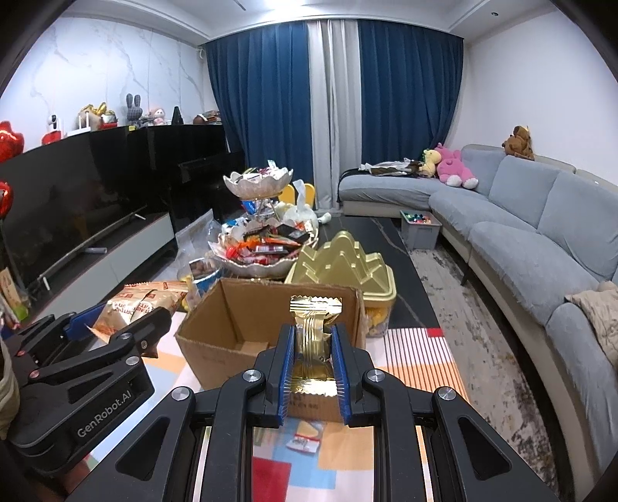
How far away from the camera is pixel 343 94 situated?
205.3 cm

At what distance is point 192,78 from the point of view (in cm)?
188.0

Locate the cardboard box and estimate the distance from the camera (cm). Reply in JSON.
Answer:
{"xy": [216, 317], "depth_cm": 36.6}

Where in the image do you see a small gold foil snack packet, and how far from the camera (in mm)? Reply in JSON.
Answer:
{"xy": [315, 328], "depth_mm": 116}

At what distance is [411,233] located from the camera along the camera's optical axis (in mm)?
1583

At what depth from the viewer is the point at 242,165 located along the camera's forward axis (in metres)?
2.449

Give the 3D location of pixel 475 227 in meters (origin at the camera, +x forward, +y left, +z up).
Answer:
(1.015, -0.844, 0.199)

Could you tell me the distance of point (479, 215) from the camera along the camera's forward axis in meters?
1.095

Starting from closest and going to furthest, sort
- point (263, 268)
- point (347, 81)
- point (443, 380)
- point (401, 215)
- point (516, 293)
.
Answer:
point (443, 380), point (263, 268), point (516, 293), point (401, 215), point (347, 81)

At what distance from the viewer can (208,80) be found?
82.44 inches

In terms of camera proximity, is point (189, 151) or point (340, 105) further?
point (340, 105)

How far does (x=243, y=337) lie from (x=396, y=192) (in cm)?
167.2

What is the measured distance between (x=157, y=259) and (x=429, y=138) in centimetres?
288.3

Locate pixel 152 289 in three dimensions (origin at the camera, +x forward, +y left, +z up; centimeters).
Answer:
(15.6, 12.5, -1.8)

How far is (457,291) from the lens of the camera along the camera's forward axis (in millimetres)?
1177

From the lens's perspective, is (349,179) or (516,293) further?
(349,179)

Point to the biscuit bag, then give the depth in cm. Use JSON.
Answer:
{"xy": [135, 303], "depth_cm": 12.8}

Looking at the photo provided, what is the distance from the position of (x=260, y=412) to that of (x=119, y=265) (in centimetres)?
153.0

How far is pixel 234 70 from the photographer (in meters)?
1.941

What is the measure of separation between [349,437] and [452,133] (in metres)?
3.019
